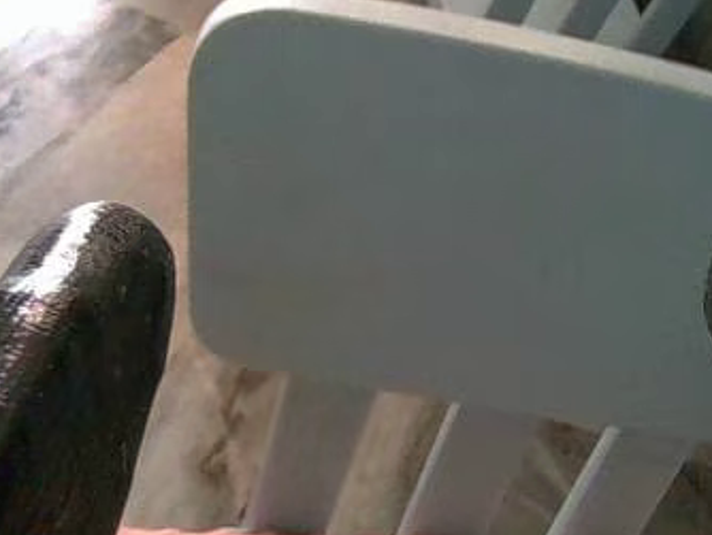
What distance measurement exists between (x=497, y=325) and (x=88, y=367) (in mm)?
334

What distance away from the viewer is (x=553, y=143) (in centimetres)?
34.0

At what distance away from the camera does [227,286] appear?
382 mm

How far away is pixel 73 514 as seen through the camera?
7.7 centimetres

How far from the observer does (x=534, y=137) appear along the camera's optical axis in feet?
1.108

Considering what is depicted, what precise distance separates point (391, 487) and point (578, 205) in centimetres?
60.1

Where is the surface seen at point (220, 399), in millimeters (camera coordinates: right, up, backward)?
(-141, -137, -926)

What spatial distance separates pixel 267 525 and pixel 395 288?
18.7cm

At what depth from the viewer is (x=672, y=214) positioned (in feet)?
1.184

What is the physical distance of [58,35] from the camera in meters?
1.228

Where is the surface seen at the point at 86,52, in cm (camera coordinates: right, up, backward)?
(-38.4, 30.9, -122.0)

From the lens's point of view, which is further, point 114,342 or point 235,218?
point 235,218

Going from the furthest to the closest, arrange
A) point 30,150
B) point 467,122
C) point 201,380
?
point 30,150 → point 201,380 → point 467,122

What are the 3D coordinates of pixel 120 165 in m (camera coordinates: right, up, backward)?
(-0.299, 0.132, -1.100)

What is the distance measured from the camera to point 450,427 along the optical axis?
1.534ft

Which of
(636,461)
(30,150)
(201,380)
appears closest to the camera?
(636,461)

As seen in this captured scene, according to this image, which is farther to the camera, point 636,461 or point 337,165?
point 636,461

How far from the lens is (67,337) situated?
75 mm

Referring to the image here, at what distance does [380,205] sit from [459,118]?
1.97 inches

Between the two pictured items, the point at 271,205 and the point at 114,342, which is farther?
the point at 271,205

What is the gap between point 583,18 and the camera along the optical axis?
3.028 ft

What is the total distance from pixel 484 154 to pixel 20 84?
0.970 meters

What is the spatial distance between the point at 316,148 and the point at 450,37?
0.222ft
